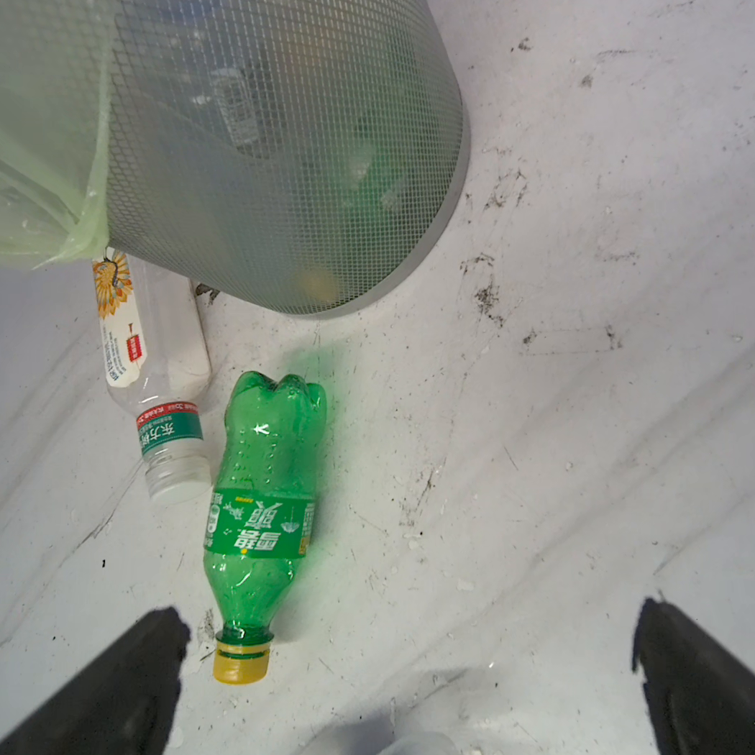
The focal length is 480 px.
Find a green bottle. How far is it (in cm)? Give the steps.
Pixel: (276, 414)
Edges: (207, 520), (309, 537)
Apparent size = √((309 − 207)² + (537 − 520)²) = 103 px
Actual size ≈ 5.7 cm
Depth = focal length × actual size ÷ apparent size = 480 × 5.7 ÷ 103 = 26.6 cm
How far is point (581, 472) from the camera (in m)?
0.249
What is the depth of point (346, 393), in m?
0.328
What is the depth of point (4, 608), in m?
0.448
